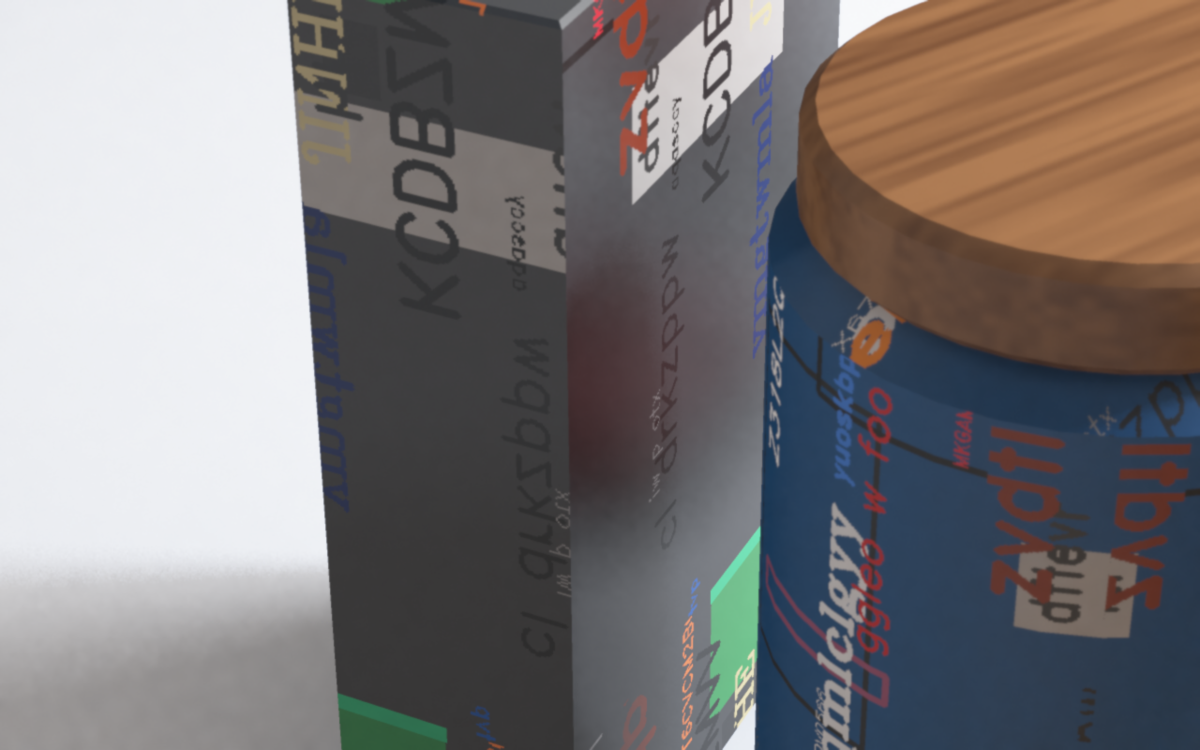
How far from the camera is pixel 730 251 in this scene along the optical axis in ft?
1.437

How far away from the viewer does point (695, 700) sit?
0.473 meters

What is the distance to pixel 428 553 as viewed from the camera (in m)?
0.422

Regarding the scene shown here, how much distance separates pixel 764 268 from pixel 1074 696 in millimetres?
114

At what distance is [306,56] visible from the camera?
0.386m

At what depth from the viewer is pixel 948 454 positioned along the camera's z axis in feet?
1.139

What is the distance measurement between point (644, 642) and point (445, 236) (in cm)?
8.4

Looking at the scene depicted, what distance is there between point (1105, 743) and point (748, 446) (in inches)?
4.55

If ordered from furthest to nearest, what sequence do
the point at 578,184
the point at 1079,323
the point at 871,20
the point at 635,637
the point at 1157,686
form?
the point at 871,20
the point at 635,637
the point at 578,184
the point at 1157,686
the point at 1079,323

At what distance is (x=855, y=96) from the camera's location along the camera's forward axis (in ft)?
1.200

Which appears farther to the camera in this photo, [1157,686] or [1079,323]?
[1157,686]

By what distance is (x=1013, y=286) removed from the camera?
1.099 ft

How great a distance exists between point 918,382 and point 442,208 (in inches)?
2.97

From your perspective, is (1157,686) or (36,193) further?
(36,193)

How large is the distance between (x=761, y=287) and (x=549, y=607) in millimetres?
68

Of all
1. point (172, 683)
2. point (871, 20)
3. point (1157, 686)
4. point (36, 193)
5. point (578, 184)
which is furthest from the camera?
point (871, 20)

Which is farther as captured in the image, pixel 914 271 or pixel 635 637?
pixel 635 637

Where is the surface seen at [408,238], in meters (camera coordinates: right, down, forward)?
(-0.026, -0.018, 0.394)

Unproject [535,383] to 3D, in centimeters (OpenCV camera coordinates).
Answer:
(-0.9, 0.1, 39.7)

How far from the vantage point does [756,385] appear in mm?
463

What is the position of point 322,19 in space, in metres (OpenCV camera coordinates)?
(-0.036, -0.046, 0.382)

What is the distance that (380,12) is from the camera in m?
0.377
